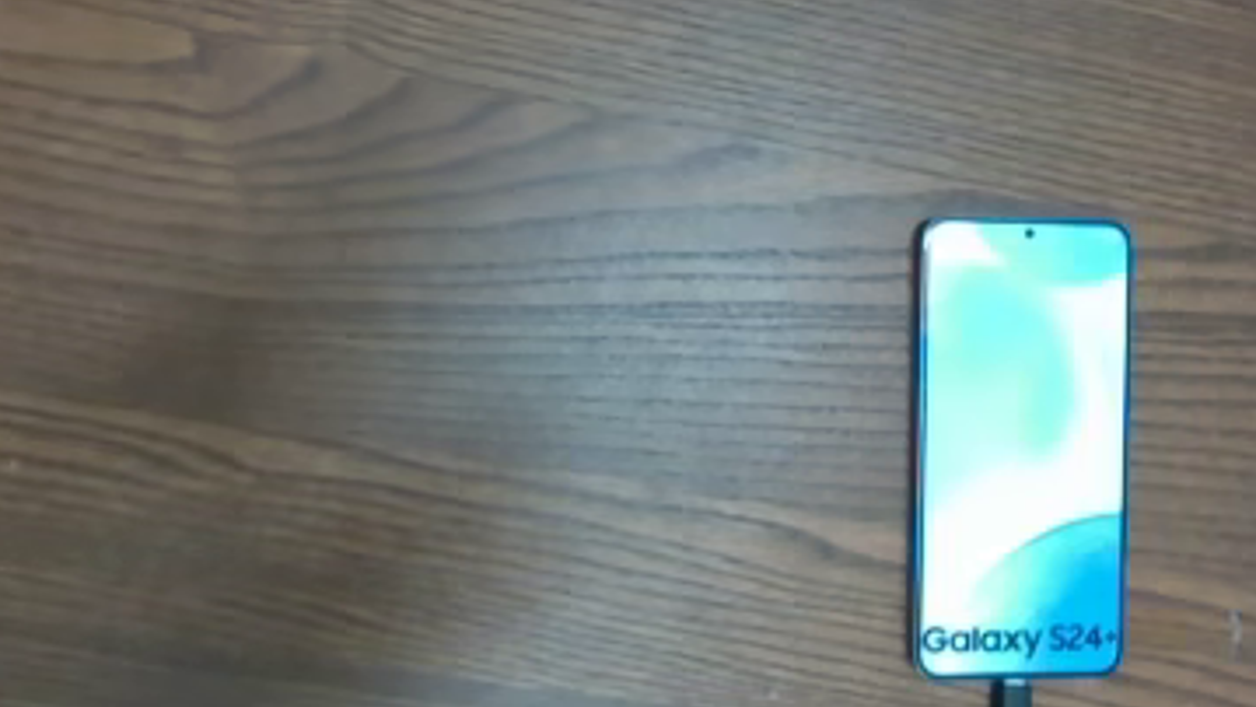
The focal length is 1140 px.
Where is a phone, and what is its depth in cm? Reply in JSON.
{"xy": [1026, 278], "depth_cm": 38.6}
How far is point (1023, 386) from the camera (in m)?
0.39
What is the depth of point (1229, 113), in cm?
40.2
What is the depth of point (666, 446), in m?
0.38
